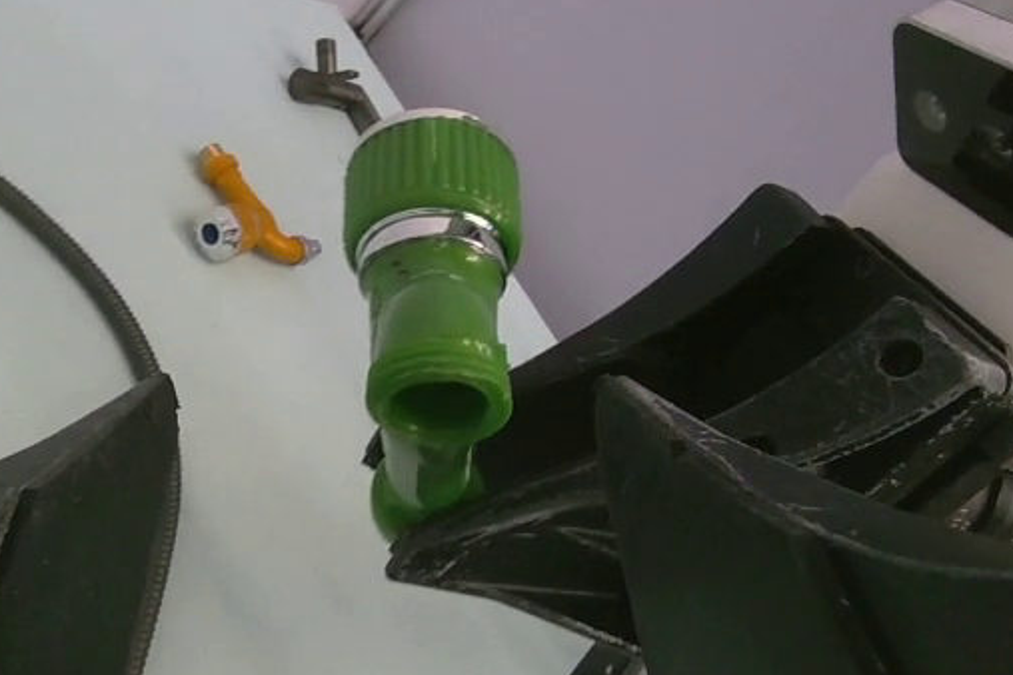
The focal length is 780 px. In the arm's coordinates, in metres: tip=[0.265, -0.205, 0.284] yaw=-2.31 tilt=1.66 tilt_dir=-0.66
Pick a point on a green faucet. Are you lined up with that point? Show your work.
Green faucet: pixel (426, 274)
Going straight down, the gripper lands at: (382, 394)
Offset right in the picture ≈ -0.007 m, after correcting for the viewing angle (in raw pixels, the point is right of the landing spot)
Offset up in the picture ≈ 0.011 m
Picture right, in the arm's axes = (cos(yaw), sin(yaw)) = (cos(-2.31), sin(-2.31)) = (-0.674, -0.739)
Picture up, in the arm's axes = (-sin(yaw), cos(yaw)) = (0.739, -0.674)
Move = offset right × picture right + offset up × picture up = -0.007 × (-0.674, -0.739) + 0.011 × (0.739, -0.674) = (0.013, -0.002) m
New position = tip + move = (0.265, -0.205) + (0.013, -0.002) = (0.278, -0.207) m
Length of the move = √(0.013² + (-0.002)²) = 0.013 m
Lined up (within 0.02 m)? 0.013 < 0.02, so yes
